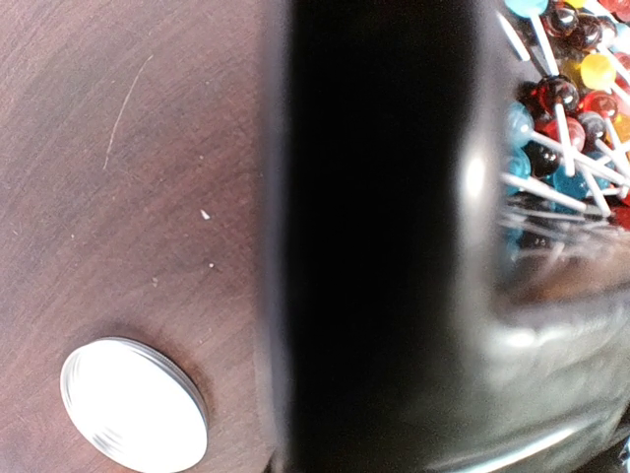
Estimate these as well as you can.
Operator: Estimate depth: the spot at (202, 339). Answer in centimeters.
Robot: 14.3 centimeters
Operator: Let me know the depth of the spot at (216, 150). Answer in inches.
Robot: 5.1 inches
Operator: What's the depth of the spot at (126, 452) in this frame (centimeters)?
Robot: 14.6 centimeters
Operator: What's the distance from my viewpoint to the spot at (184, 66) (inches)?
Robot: 4.7 inches
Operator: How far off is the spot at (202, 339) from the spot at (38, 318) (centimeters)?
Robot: 10.3 centimeters
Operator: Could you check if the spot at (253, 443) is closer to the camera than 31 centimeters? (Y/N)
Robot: Y
